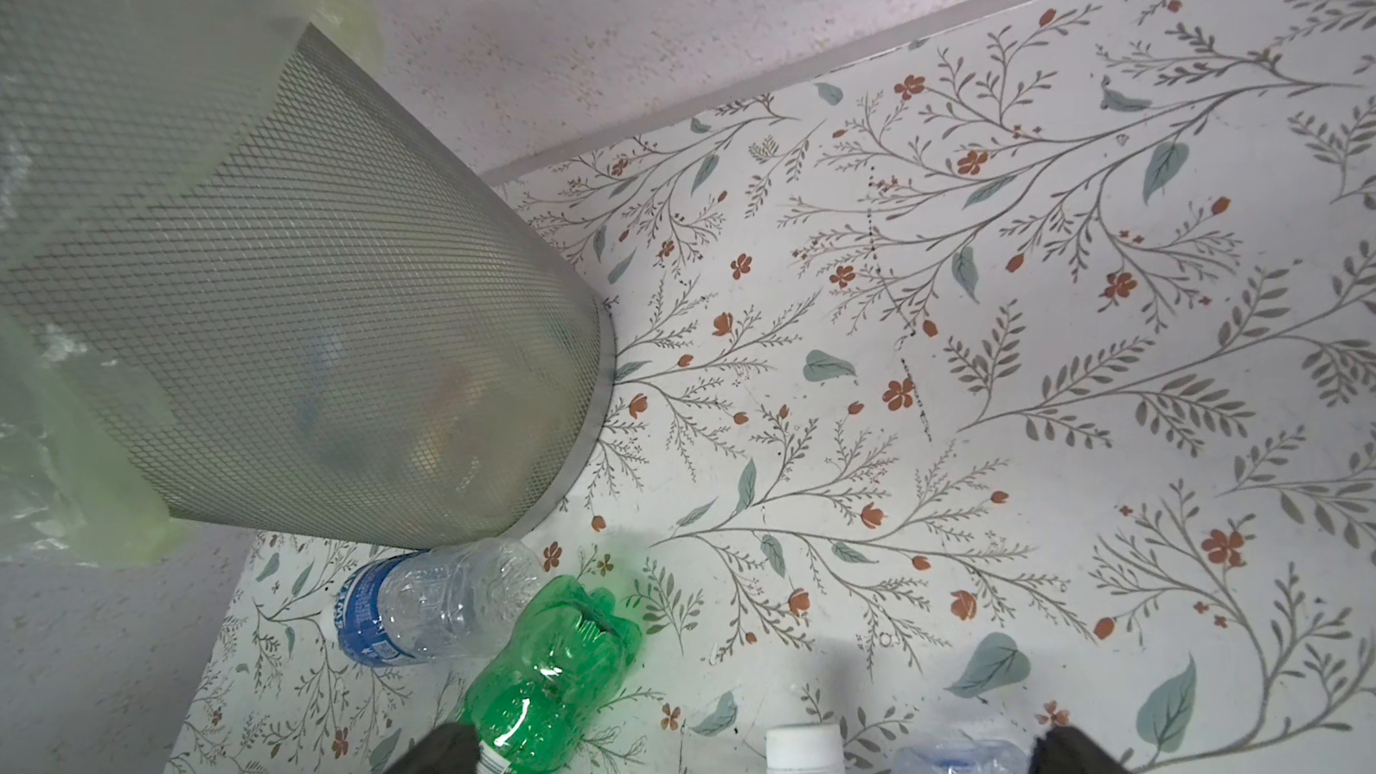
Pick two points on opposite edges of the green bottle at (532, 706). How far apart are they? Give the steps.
Actual size ≈ 6.0 cm
Edge pixels: (482, 671), (579, 739)
Size in pixels = √((579 - 482)² + (739 - 671)²) = 118 px
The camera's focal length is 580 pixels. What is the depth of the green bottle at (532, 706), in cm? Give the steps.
Depth = focal length × actual size / size in pixels = 580 × 6.0 / 118 = 29.5 cm
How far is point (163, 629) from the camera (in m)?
0.56
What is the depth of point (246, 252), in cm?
21.7
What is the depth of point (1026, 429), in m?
0.27
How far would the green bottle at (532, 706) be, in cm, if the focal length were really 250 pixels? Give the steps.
Depth = focal length × actual size / size in pixels = 250 × 6.0 / 118 = 12.7 cm
